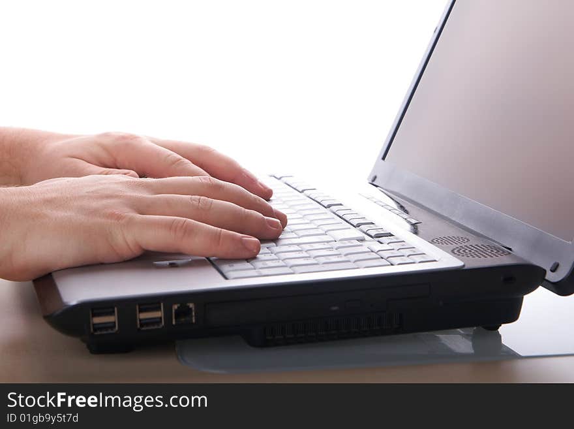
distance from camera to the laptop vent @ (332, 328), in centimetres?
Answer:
67.6 centimetres from the camera.
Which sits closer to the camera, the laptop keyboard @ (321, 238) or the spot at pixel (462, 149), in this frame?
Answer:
The laptop keyboard @ (321, 238), I think.
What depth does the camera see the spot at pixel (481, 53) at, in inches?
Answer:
Maybe 35.9 inches.
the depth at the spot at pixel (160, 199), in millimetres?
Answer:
Its depth is about 740 millimetres.
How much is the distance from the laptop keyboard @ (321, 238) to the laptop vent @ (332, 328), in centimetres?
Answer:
~8.6 centimetres
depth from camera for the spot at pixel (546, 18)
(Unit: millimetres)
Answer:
I'd estimate 839 millimetres.
